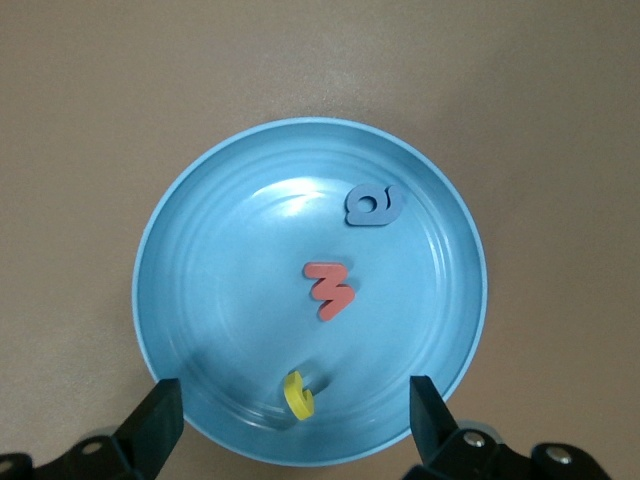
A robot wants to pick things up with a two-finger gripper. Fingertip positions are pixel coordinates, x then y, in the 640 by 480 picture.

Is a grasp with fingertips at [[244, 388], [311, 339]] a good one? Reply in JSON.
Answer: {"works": false, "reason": "misses"}

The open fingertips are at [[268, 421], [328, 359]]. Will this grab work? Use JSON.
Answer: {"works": true}

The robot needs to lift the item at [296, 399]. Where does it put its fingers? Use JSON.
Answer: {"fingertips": [[274, 403], [322, 377]]}

